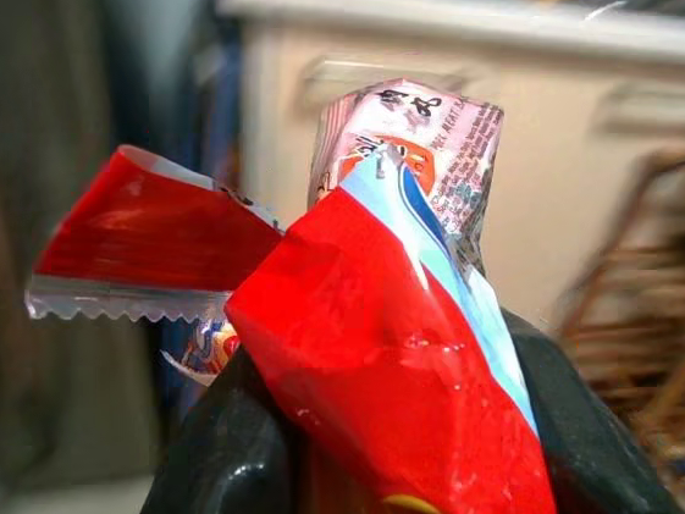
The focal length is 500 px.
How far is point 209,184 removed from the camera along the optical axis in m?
0.088

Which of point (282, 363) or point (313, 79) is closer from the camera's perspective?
point (282, 363)

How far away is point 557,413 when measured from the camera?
6.1 cm

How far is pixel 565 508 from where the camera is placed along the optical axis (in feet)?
0.186

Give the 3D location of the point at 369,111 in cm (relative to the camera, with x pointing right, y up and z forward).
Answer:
(0.5, 2.7, 9.3)

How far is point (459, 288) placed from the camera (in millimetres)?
63

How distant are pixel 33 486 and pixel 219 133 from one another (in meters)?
0.725

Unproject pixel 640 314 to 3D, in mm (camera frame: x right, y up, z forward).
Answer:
(517, -100, 849)

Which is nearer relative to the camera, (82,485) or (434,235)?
(434,235)

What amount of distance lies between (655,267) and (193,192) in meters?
0.933

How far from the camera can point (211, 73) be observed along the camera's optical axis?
1.701 feet

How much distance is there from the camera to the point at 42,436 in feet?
2.657

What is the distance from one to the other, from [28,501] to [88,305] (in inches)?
39.47

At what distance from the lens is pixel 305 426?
0.199 feet

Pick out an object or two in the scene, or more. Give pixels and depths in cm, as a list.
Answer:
- snack packet [393, 319]: 5.7 cm

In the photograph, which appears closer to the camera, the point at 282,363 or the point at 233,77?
the point at 282,363

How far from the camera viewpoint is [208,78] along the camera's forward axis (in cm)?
52.1

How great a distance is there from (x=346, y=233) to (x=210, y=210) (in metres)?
0.035
